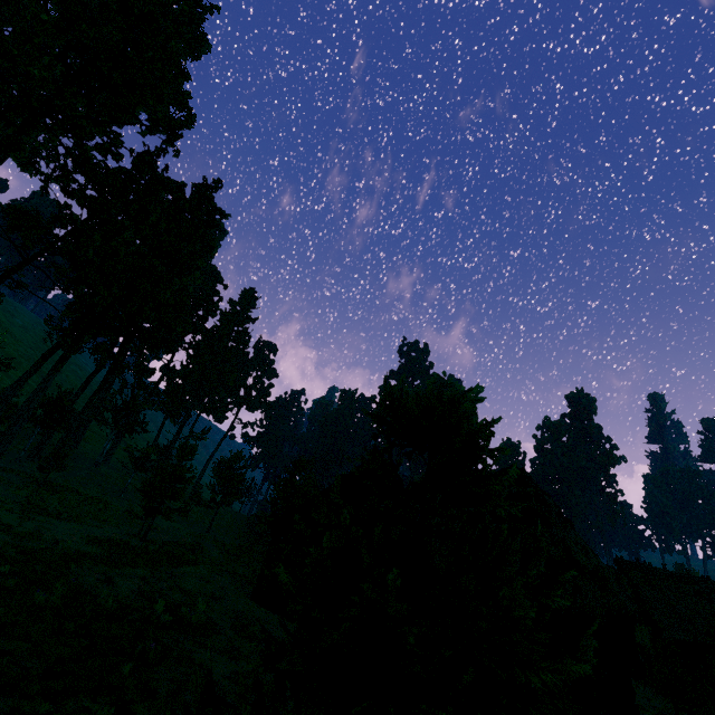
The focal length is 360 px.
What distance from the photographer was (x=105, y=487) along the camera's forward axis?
34.6m

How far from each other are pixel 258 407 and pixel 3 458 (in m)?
35.3

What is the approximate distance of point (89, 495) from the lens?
30047 millimetres

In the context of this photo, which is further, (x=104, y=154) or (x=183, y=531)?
(x=183, y=531)

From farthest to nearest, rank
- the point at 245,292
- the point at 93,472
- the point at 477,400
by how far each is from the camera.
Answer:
the point at 245,292, the point at 93,472, the point at 477,400

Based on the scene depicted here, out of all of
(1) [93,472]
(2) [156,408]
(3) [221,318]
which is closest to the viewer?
(1) [93,472]

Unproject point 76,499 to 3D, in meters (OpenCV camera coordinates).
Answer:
(-21.70, 11.00, 27.61)

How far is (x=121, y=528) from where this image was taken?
2583 centimetres

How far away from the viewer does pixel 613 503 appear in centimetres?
7994

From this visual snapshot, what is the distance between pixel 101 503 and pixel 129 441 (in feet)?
136

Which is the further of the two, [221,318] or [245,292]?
[245,292]

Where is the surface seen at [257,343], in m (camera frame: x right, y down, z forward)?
(-20.09, -2.81, 71.81)

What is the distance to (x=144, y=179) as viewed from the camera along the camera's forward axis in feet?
90.7

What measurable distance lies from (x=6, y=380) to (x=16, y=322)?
3328 centimetres

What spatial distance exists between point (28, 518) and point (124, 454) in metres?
48.2

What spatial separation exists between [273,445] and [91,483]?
4150 centimetres

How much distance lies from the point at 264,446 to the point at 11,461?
43.0m

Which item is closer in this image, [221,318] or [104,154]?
[104,154]

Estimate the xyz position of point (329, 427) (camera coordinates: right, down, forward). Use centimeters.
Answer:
(-637, 1560, 7988)

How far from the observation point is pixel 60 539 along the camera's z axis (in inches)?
504

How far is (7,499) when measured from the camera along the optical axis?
21000 mm

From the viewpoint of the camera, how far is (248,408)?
63594 millimetres

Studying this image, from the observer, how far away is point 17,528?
12.7m
